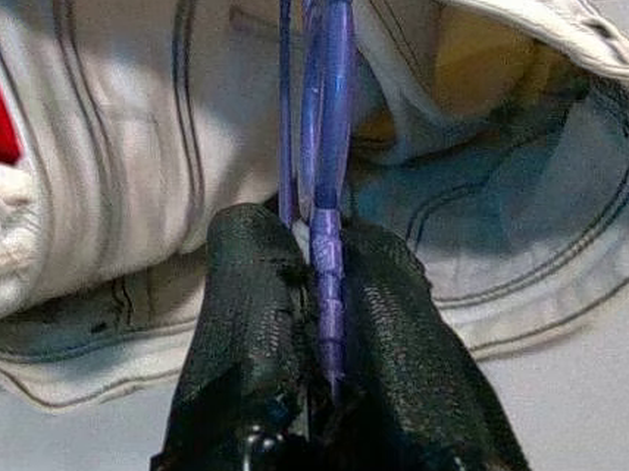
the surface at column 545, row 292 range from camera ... 0.255 meters
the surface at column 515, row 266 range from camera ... 0.272 meters
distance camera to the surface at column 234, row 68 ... 0.245 meters
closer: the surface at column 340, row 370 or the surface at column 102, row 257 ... the surface at column 340, row 370
